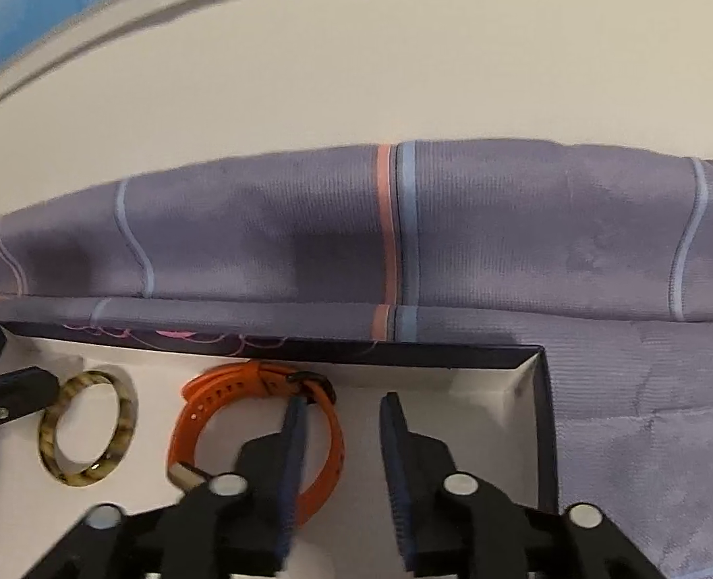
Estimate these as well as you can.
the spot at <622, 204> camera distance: 174 mm
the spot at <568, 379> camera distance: 148 mm
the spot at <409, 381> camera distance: 151 mm
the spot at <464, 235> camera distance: 203 mm
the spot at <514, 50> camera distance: 154 mm
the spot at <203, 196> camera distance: 216 mm
